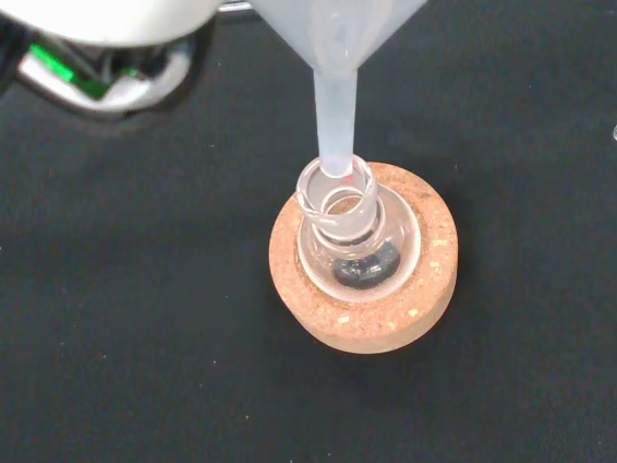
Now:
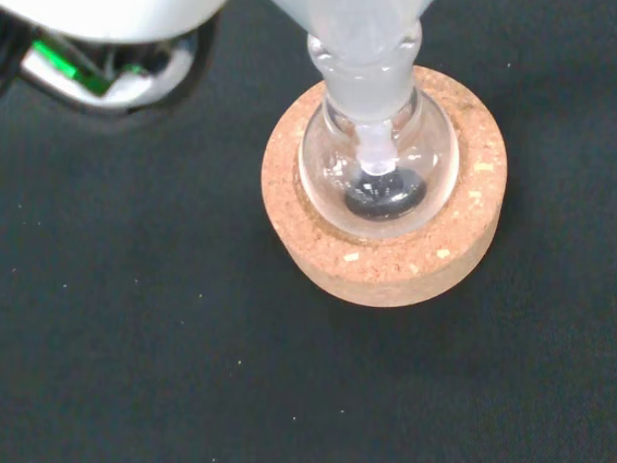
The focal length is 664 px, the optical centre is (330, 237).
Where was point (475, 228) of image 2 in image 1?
[436, 291]
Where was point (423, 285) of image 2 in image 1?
[399, 337]
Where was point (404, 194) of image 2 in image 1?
[381, 267]
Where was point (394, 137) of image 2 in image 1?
[368, 232]
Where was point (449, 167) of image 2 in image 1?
[413, 244]
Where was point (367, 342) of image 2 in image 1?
[360, 382]
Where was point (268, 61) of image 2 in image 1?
[267, 156]
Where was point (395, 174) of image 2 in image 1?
[372, 253]
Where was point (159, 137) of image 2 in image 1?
[183, 223]
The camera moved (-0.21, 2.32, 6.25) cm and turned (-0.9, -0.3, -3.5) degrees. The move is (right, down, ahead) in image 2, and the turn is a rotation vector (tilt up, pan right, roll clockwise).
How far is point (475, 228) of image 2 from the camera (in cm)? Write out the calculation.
Same point in image 1: (436, 291)
Lens distortion: small
Corrected for the turn = (436, 291) rotated by (0.9, 0.3, 3.5) degrees = (436, 287)
Disparity in y = 287 - 228 = 59 px
Pixels from centre = 287 - 237 = 50 px
Depth = (focal length × move down - pixels from centre × move ahead) / disparity = (664 × 2.32 - 50 × 6.25) / 59 = (1540.48 - 312.5) / 59 = 1227.98 / 59 = 20.8 cm
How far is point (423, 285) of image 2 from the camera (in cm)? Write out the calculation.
Same point in image 1: (399, 337)
Lens distortion: small
Corrected for the turn = (399, 337) rotated by (0.9, 0.3, 3.5) degrees = (396, 331)
Disparity in y = 331 - 285 = 46 px
Pixels from centre = 331 - 237 = 94 px
Depth = (focal length × move down - pixels from centre × move ahead) / disparity = (664 × 2.32 - 94 × 6.25) / 46 = (1540.48 - 587.5) / 46 = 952.98 / 46 = 20.7 cm
